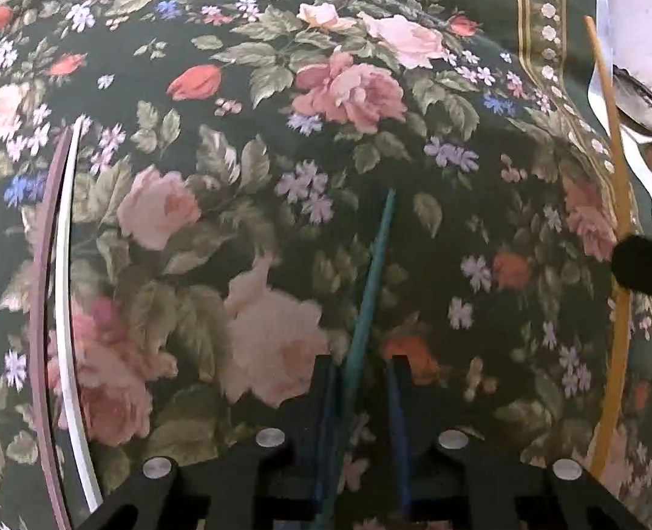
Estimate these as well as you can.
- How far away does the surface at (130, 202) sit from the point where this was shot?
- 0.14 m
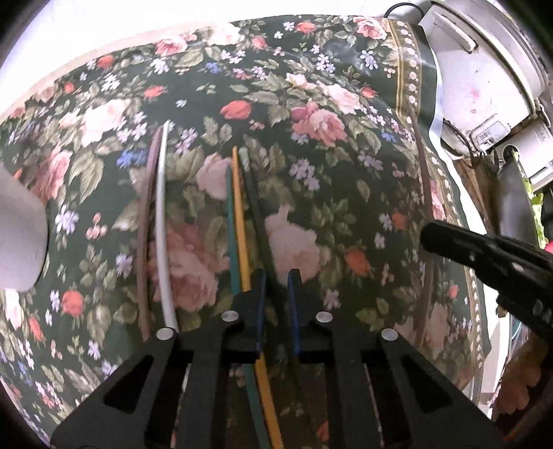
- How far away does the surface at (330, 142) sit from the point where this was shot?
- 0.18 m
